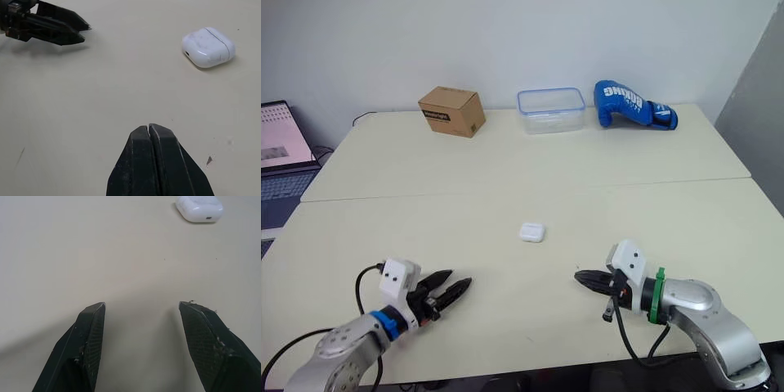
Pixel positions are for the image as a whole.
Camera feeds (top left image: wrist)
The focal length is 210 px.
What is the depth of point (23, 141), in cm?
20.2
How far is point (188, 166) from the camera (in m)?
0.07
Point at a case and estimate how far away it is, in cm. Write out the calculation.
Location: (208, 46)
Edge pixels: (186, 56), (229, 39)
Span in pixels = √((229 - 186)² + (56 - 39)²) = 46 px
True span ≈ 4.9 cm
Depth = focal length × true span / span in pixels = 210 × 4.9 / 46 = 22.4 cm
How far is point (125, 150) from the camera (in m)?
0.08
